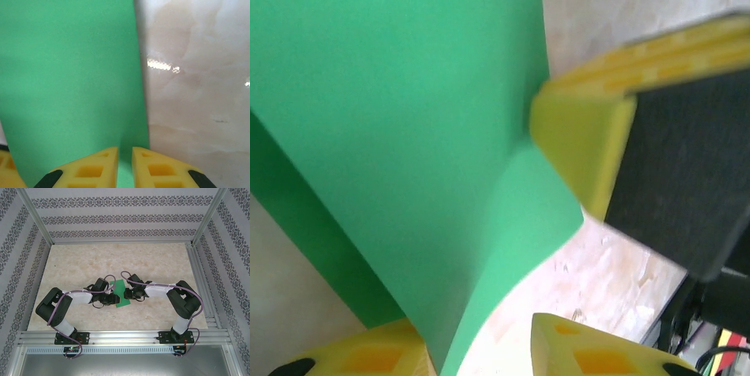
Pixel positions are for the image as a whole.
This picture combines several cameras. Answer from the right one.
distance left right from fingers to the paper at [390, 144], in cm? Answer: 2.4 centimeters to the left
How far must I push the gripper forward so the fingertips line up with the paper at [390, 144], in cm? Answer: 1.0 centimeters
